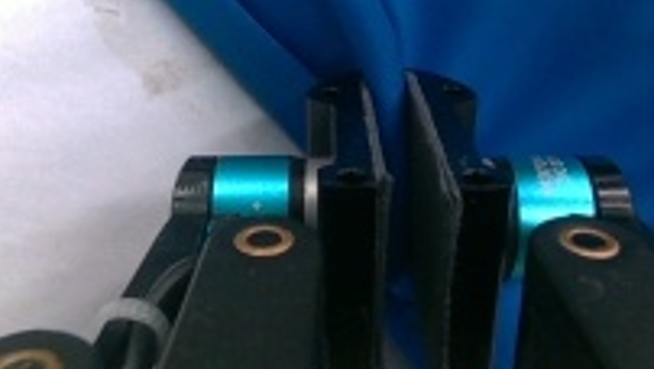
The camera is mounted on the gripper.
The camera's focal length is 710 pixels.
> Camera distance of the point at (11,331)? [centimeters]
9
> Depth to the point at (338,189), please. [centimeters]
8
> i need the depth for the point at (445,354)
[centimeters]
9
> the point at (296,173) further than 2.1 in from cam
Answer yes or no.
yes
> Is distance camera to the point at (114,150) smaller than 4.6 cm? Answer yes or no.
no
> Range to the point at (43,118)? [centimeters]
10
